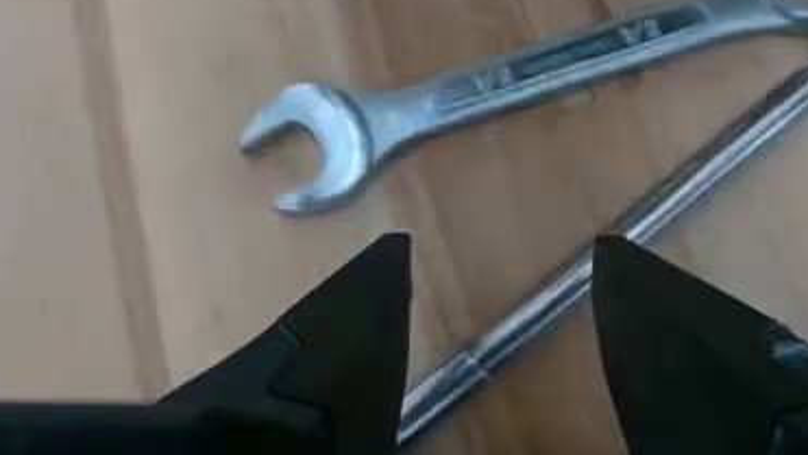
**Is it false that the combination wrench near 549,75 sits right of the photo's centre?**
no

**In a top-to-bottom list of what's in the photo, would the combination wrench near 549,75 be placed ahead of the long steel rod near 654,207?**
yes

